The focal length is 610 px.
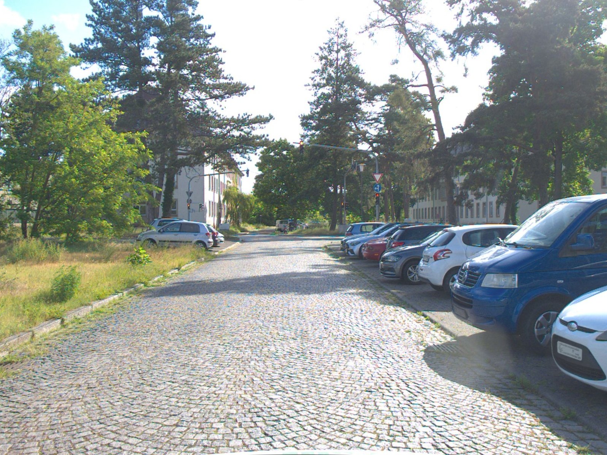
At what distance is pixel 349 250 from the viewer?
87.1 feet

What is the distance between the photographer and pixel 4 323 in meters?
8.41

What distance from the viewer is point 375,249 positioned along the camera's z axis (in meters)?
21.6

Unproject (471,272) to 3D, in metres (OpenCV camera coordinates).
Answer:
(2.27, 0.57, 8.29)

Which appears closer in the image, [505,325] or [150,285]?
[505,325]

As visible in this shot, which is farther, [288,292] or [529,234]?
[288,292]

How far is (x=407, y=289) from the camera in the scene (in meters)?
14.6

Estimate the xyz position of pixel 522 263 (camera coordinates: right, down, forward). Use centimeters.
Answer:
(270, 42, 756)

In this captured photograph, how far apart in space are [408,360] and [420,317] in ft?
11.8

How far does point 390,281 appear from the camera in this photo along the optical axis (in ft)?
54.3

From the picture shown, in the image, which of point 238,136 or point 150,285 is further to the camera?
point 238,136

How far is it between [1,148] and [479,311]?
84.1ft

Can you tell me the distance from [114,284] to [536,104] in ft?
77.8

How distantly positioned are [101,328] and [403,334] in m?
4.48

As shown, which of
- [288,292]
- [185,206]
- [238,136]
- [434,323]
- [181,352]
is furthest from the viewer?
[185,206]

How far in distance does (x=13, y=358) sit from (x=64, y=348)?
663 millimetres

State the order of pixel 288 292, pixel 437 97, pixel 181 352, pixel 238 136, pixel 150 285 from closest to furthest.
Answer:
pixel 181 352, pixel 288 292, pixel 150 285, pixel 437 97, pixel 238 136

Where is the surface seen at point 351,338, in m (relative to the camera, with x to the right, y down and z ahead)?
(0.66, 1.45, 8.43)

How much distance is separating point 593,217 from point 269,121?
44.4 meters

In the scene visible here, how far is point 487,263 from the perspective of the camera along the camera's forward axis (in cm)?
801

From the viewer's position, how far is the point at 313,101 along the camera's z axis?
7342 centimetres

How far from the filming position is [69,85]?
27.1 metres

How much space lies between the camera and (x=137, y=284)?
48.8 feet
